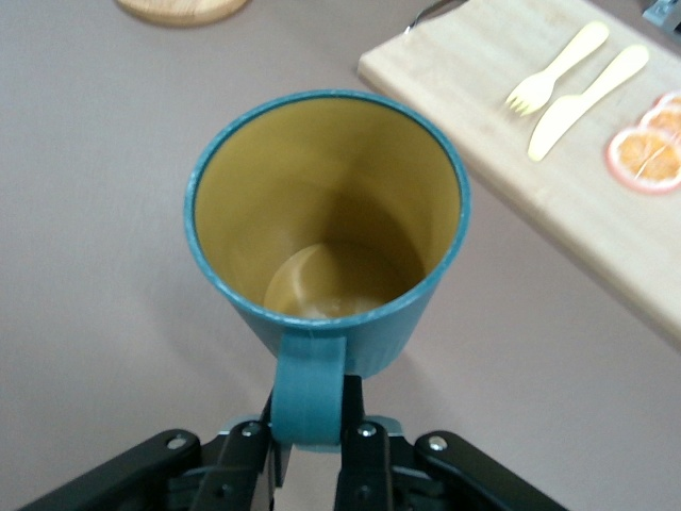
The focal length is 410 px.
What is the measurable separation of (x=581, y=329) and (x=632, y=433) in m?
0.065

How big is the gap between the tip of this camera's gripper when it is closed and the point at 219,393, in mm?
96

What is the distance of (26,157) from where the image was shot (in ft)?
0.975

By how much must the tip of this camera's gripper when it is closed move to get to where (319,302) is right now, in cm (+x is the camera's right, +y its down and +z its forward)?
(-0.2, -4.1, 4.0)

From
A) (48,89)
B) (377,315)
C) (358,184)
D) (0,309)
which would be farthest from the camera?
(48,89)

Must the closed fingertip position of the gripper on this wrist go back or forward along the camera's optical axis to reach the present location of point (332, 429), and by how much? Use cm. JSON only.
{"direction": "back", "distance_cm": 5.2}

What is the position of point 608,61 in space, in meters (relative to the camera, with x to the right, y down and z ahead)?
(0.234, -0.176, 0.362)

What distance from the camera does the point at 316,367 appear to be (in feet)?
0.374

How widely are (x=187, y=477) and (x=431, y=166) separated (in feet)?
0.389

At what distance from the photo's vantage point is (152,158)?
30.4 centimetres

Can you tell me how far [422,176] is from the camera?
14.9 cm

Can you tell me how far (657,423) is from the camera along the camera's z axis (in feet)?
0.808

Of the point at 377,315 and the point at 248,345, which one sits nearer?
the point at 377,315

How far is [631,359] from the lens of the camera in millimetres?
262

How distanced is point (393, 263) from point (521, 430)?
0.130m

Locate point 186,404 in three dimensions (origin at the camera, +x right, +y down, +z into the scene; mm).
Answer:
(-89, 82, 233)

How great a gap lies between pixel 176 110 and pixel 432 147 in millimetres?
263

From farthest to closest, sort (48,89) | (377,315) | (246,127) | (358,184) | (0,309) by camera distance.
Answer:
(48,89), (0,309), (358,184), (246,127), (377,315)

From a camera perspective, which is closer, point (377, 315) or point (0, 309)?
point (377, 315)

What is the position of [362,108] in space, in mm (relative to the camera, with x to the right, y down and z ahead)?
(6, -51, 140)

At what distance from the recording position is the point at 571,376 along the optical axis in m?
0.255

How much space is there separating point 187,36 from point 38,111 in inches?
5.38

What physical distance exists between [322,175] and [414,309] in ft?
0.249

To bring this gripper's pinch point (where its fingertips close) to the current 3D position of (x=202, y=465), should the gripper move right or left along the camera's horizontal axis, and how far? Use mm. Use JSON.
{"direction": "left", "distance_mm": 28}

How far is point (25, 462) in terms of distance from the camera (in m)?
0.215

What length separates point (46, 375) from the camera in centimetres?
23.4

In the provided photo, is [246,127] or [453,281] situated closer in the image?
[246,127]
